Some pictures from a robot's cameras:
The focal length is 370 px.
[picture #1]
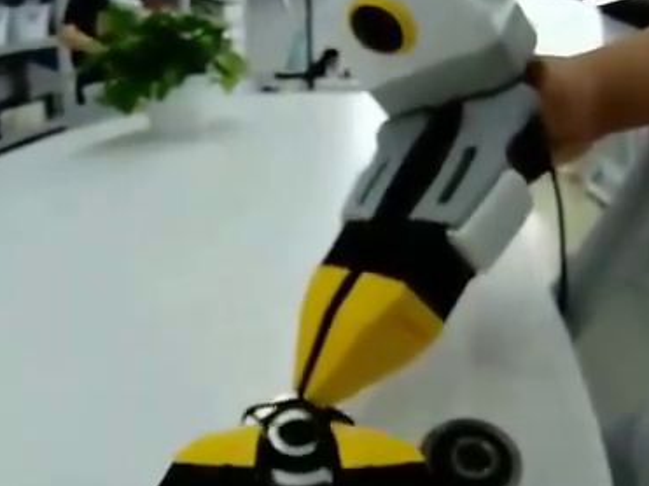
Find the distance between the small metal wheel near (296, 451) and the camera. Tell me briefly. It's roughly 110 millimetres from the lens.
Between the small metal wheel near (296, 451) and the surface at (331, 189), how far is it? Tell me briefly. Roughly 329 millimetres in a straight line.
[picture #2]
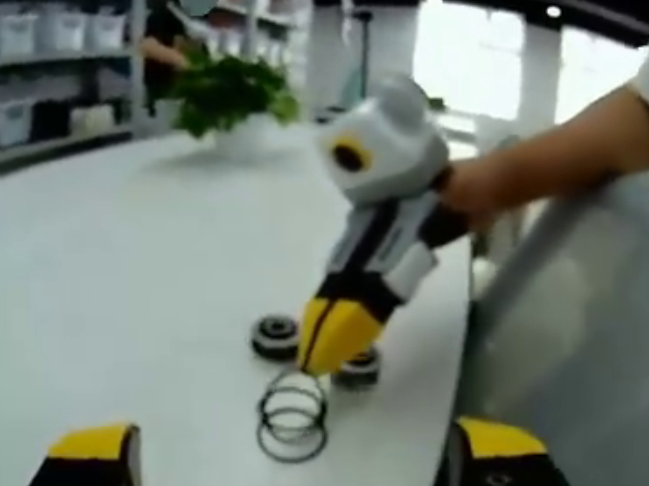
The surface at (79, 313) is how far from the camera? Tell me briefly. Approximately 296 millimetres.
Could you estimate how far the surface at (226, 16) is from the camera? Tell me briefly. It's 3091 millimetres away.
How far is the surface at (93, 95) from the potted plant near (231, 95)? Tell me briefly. I get 2333 millimetres.
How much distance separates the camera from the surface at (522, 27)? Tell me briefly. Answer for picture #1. Maybe 113 millimetres.
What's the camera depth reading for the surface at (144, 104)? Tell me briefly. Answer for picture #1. It's roughly 669 millimetres from the lens.
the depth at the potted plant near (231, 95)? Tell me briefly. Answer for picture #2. Its depth is about 817 millimetres.
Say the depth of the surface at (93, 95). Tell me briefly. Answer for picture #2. That's 2337 millimetres.
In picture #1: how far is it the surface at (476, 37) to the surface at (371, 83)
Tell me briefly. About 57 millimetres, straight-line.
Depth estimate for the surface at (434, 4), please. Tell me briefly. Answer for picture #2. Maybe 4277 millimetres.
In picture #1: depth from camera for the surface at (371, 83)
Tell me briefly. Somewhere near 154 millimetres.
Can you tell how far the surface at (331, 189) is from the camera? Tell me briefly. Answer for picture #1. Depth: 412 millimetres.
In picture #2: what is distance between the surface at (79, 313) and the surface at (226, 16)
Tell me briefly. My estimate is 3697 millimetres.
